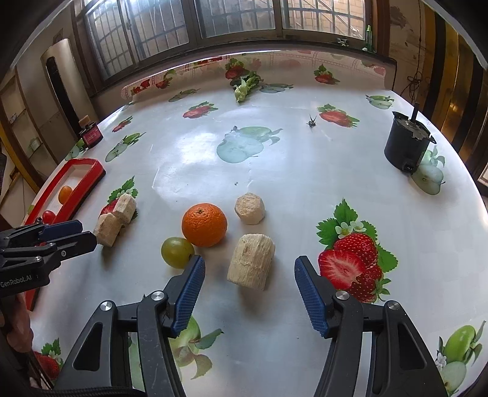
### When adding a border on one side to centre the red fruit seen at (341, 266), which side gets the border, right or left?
Right.

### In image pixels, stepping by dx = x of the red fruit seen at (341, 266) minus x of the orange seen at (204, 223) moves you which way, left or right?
Right.

